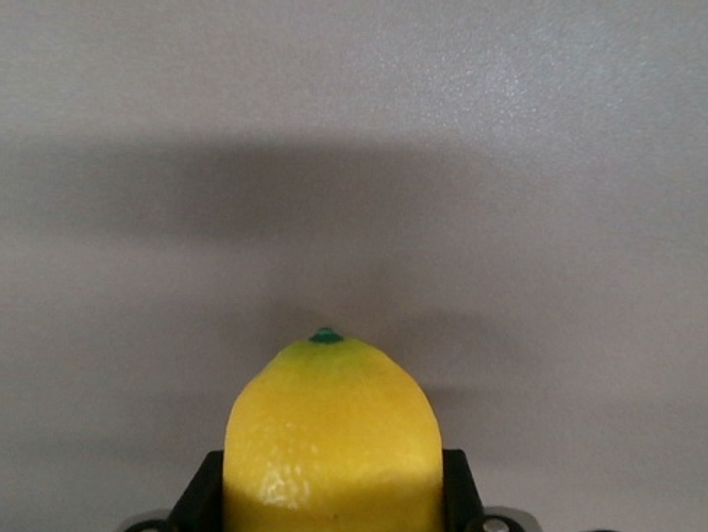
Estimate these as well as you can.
Distance of the spot at (655,422) from the lens? Tell me briefly.
Answer: Depth: 178 millimeters.
Distance of the fruit at (330,481) from the lens? Tell me briefly.
Answer: Depth: 125 millimeters.
Distance of the spot at (578,231) from the lens? Tell me briefly.
Answer: Depth: 165 millimeters.
Distance of the spot at (45,261) from the lens? Tell me briefly.
Answer: Depth: 179 millimeters.
Distance of the spot at (422,110) from the lens? Tell me briefly.
Answer: Depth: 160 millimeters.
Distance of the spot at (550,209) from the lens? Tell me briefly.
Answer: Depth: 164 millimeters.
How far does the spot at (513,145) lie from the point of view of this shot? Tell me briefly.
Answer: Somewhere near 161 millimeters.
Depth of the spot at (446,408) from the viewer? Tell me briefly.
Answer: Its depth is about 182 millimeters.
